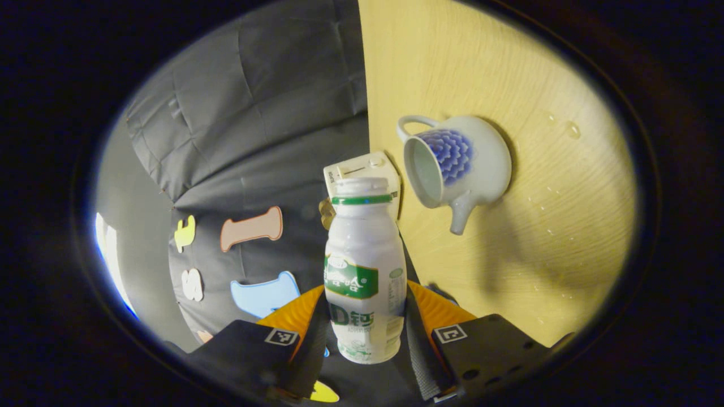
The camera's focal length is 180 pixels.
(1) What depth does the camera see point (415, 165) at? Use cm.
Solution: 16.7 cm.
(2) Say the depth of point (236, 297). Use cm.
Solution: 44.5 cm.
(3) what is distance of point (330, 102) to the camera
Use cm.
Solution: 60.6 cm.
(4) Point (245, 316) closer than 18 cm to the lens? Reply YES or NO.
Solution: NO.
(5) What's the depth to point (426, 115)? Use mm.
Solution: 224 mm.
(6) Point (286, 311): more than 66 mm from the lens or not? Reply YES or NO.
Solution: YES.
